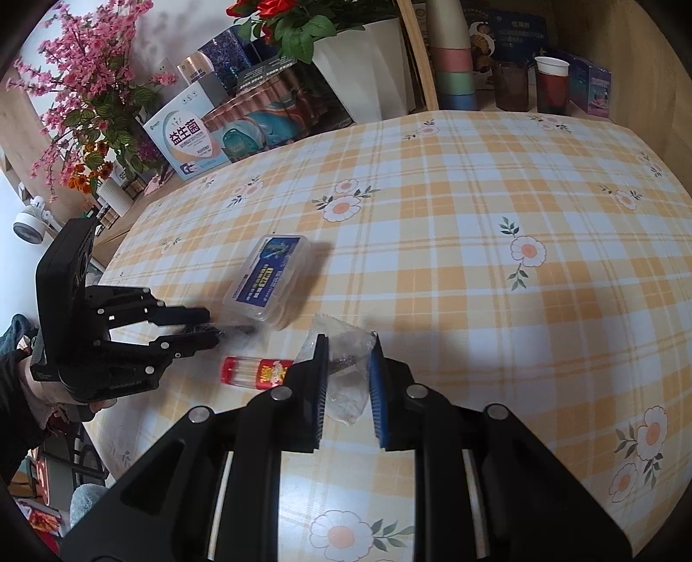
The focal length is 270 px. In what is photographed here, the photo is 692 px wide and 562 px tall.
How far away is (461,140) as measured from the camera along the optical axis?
276 millimetres

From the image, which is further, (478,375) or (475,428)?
(478,375)

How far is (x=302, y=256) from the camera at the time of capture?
21.1 cm

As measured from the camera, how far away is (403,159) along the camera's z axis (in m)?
0.28

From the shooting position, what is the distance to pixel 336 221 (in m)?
0.25

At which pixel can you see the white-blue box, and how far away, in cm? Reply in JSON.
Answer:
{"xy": [190, 134], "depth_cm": 52.6}

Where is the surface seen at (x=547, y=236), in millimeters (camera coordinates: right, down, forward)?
(160, -33, 167)

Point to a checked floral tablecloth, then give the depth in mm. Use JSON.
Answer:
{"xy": [454, 242], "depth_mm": 194}

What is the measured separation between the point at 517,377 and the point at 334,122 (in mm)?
543

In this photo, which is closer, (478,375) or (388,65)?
(478,375)

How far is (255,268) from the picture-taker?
20.9cm

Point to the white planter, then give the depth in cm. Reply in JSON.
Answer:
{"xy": [368, 69], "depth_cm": 32.1}

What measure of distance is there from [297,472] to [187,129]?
0.73 meters

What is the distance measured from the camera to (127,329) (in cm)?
28.1

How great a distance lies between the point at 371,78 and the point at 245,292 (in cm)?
37.3

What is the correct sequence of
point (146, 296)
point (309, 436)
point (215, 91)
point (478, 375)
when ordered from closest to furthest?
point (309, 436) < point (478, 375) < point (146, 296) < point (215, 91)

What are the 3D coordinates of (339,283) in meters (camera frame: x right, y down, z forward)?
(-0.005, 0.005, 0.207)

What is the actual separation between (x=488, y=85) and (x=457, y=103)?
7.44 inches

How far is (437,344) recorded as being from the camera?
15.5cm

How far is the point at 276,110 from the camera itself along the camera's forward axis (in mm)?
393
